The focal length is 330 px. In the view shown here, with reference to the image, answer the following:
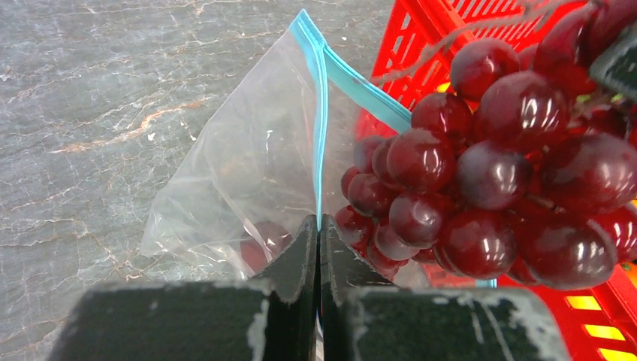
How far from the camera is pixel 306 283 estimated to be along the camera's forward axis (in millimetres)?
78

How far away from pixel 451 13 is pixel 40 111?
0.437 metres

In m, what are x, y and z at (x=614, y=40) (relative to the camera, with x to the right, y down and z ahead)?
(0.064, -0.031, 0.070)

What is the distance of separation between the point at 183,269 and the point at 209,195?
8.9 centimetres

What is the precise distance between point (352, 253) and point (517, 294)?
0.068 meters

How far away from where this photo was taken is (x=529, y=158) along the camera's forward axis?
8.8 cm

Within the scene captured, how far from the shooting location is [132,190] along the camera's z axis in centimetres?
35.7

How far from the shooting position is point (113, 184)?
355mm

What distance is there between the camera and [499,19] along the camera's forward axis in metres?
0.360

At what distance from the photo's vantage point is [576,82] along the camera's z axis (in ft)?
0.262

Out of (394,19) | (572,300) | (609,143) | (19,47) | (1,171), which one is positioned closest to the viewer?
(609,143)

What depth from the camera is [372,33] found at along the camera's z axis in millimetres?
539

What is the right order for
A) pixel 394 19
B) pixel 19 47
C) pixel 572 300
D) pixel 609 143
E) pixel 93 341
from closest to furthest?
pixel 93 341, pixel 609 143, pixel 572 300, pixel 394 19, pixel 19 47

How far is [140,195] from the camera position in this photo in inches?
14.08

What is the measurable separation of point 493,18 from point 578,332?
12.43 inches

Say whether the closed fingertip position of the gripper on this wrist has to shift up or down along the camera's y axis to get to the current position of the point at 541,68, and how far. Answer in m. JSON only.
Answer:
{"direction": "up", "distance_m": 0.049}

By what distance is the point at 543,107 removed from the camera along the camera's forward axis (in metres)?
0.078

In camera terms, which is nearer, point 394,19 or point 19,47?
point 394,19

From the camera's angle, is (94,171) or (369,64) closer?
(94,171)

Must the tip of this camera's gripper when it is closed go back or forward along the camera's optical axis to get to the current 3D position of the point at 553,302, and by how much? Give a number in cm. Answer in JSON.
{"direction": "forward", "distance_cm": 7.4}

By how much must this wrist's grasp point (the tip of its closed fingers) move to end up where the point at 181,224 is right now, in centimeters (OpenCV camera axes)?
(-15.5, 2.9, 20.8)

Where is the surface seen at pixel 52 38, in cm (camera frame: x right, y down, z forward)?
(-34.1, -18.0, 40.5)

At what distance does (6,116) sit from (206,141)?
21.3 centimetres

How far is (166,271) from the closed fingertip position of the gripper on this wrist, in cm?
25.7

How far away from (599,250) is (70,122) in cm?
47.0

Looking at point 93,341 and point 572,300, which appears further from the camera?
point 572,300

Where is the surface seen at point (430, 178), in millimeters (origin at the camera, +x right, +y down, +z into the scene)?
(32, -1, 97)
